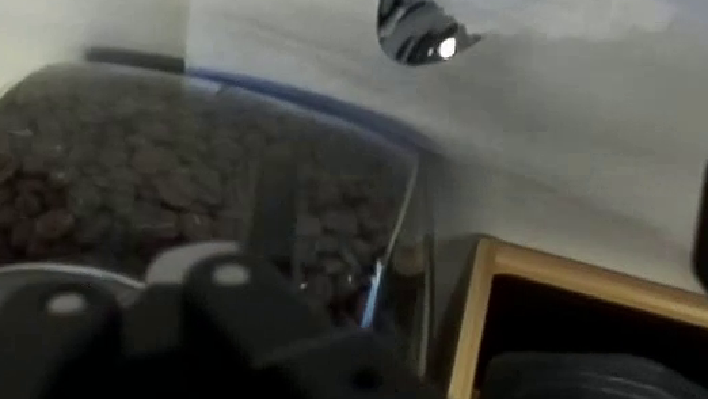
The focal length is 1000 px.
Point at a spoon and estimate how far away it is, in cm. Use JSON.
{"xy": [415, 29], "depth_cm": 28.1}
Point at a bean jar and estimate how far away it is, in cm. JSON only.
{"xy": [159, 196], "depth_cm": 27.4}
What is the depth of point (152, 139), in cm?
28.9
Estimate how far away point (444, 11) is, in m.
0.280
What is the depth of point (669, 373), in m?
0.342
